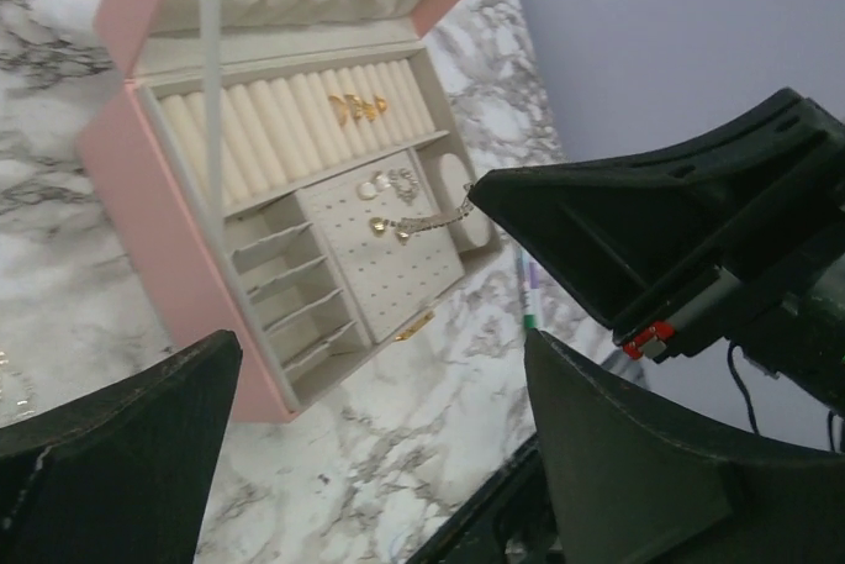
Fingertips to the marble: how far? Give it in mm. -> 256
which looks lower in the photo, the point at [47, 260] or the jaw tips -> The jaw tips.
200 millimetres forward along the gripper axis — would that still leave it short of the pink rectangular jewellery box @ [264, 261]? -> No.
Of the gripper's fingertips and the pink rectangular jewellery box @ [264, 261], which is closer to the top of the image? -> The pink rectangular jewellery box @ [264, 261].
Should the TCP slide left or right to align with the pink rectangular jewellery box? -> left
